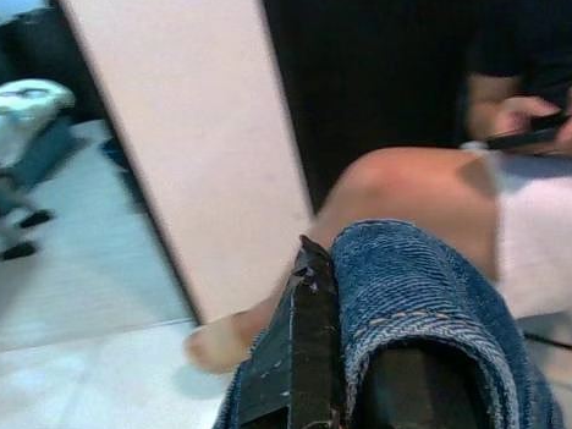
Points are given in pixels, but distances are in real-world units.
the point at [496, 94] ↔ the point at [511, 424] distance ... 89.0 cm
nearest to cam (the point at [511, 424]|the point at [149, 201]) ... the point at [511, 424]
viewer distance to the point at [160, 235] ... 107.9 cm
